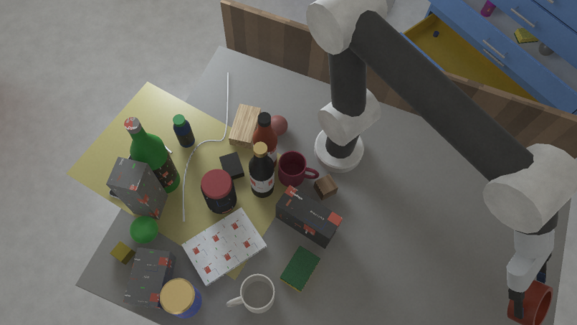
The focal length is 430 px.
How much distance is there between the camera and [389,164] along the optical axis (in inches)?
46.21

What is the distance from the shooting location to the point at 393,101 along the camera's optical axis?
52.20 inches

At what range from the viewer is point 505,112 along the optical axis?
118.1 cm

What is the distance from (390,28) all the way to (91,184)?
83.7cm

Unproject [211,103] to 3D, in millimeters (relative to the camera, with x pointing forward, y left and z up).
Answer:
(1236, 221, 169)

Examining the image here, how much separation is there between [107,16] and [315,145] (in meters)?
1.70

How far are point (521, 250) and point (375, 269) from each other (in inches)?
14.44

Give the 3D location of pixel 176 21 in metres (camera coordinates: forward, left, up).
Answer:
(2.283, 0.595, 0.750)

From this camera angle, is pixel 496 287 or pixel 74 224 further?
pixel 74 224

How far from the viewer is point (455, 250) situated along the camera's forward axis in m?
1.08

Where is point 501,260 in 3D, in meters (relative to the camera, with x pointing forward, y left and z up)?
(1.074, -0.527, -0.243)

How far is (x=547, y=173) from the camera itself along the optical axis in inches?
26.02

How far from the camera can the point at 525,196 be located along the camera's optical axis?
646mm

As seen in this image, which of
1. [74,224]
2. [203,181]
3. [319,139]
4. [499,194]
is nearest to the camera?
[499,194]

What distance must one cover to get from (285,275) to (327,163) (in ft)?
1.01

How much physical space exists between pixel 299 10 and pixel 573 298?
1.85m

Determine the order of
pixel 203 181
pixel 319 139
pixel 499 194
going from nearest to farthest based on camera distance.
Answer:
1. pixel 499 194
2. pixel 203 181
3. pixel 319 139

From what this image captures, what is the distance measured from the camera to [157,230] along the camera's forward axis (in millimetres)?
1038

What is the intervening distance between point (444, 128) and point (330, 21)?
0.871 ft

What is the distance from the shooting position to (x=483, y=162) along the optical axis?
699 mm

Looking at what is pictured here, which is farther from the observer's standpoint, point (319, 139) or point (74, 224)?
point (74, 224)

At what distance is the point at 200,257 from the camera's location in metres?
1.04
